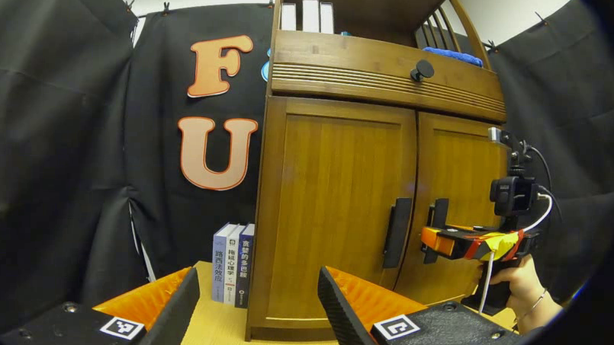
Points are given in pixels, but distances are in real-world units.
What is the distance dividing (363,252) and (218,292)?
0.444m

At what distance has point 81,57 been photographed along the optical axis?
0.445 metres

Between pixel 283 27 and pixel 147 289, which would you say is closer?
pixel 147 289

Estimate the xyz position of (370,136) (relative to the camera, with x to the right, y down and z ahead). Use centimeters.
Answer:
(11.4, -6.9, 41.9)

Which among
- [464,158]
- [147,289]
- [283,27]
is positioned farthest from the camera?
[283,27]

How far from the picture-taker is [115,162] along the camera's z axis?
721mm

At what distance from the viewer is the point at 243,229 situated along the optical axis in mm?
648

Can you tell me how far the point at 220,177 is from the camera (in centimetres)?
91.9

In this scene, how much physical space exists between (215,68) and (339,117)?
748 mm

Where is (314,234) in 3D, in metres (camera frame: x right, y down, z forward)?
(0.016, 0.122, 0.413)

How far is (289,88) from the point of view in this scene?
15.49 inches

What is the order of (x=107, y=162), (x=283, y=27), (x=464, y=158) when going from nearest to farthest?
(x=464, y=158) → (x=283, y=27) → (x=107, y=162)

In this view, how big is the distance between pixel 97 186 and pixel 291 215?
728 mm

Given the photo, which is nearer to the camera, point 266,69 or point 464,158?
point 464,158

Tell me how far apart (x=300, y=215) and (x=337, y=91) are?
24.9 centimetres

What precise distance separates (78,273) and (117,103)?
0.758m

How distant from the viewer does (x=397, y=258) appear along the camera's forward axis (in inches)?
15.52

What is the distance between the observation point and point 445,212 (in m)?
0.411

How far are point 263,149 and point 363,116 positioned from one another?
0.614ft

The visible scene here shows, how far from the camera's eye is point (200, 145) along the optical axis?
89.8 cm

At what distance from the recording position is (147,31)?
2.658 ft

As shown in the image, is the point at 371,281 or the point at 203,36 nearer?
the point at 371,281

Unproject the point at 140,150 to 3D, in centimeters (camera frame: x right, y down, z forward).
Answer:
(-67.4, -9.3, 82.6)
